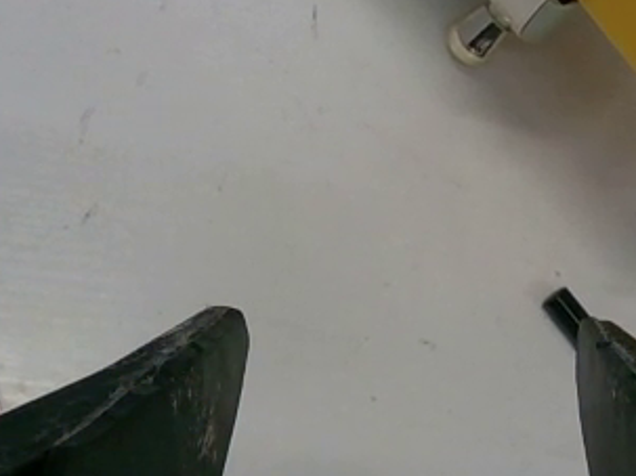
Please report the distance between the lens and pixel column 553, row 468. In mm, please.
around 344 mm

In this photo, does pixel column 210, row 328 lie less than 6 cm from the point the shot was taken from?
no

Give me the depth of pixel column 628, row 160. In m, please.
around 0.408 m

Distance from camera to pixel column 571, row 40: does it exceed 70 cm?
no

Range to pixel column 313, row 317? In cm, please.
around 33.0 cm

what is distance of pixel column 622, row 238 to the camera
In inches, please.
around 15.4 in

